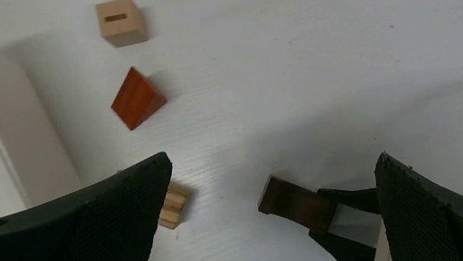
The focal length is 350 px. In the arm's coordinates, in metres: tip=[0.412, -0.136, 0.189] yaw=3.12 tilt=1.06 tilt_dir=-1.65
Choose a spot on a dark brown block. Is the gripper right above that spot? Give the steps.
Dark brown block: at (283, 199)
Spot straight below the gripper: (261, 171)
Offset right in the picture ≈ 0.018 m
Offset up in the picture ≈ -0.024 m
Picture right, in the arm's axes = (cos(yaw), sin(yaw)) = (cos(3.12), sin(3.12)) = (-1.000, 0.022)
Picture up, in the arm's axes = (-sin(yaw), cos(yaw)) = (-0.022, -1.000)
Move = offset right × picture right + offset up × picture up = 0.018 × (-1.000, 0.022) + (-0.024) × (-0.022, -1.000) = (-0.017, 0.024) m
Goal = tip + move = (0.412, -0.136) + (-0.017, 0.024) = (0.395, -0.112) m
Distance to move = √((-0.017)² + 0.024²) = 0.029 m
Lined up (within 0.02 m)? 0.029 ≥ 0.02, so no
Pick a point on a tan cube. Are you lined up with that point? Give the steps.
Tan cube: at (120, 18)
Spot straight below the gripper: (261, 171)
Offset right in the picture ≈ -0.124 m
Offset up in the picture ≈ 0.127 m
Picture right, in the arm's axes = (cos(yaw), sin(yaw)) = (cos(3.12), sin(3.12)) = (-1.000, 0.022)
Picture up, in the arm's axes = (-sin(yaw), cos(yaw)) = (-0.022, -1.000)
Move = offset right × picture right + offset up × picture up = -0.124 × (-1.000, 0.022) + 0.127 × (-0.022, -1.000) = (0.121, -0.130) m
Goal = tip + move = (0.412, -0.136) + (0.121, -0.130) = (0.533, -0.266) m
Distance to move = √(0.121² + (-0.130)²) = 0.178 m
Lined up (within 0.02 m)? 0.178 ≥ 0.02, so no
